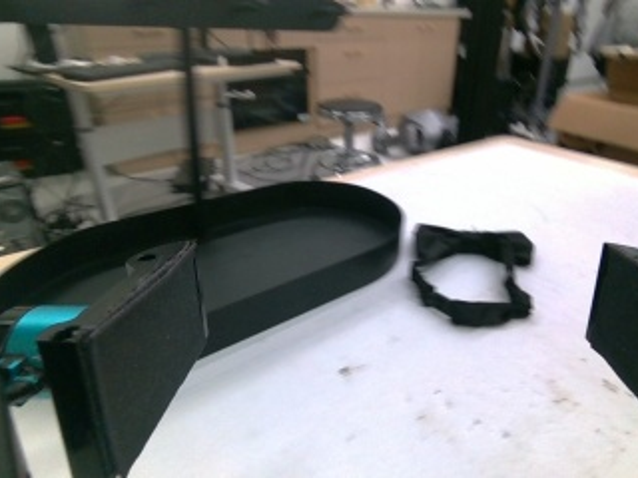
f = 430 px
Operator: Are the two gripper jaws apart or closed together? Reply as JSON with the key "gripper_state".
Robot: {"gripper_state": "apart"}
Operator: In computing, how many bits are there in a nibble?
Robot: A nibble has four bits.
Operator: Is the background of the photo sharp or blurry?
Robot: The background is blurry.
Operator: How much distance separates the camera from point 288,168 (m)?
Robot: The camera is 2.51 m from point 288,168.
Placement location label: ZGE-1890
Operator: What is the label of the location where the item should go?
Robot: The item should go to the location labelled ZGE-1890.
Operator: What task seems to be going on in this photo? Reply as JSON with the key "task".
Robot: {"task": "a gripper is working over a table, possibly to pick up or move an object"}
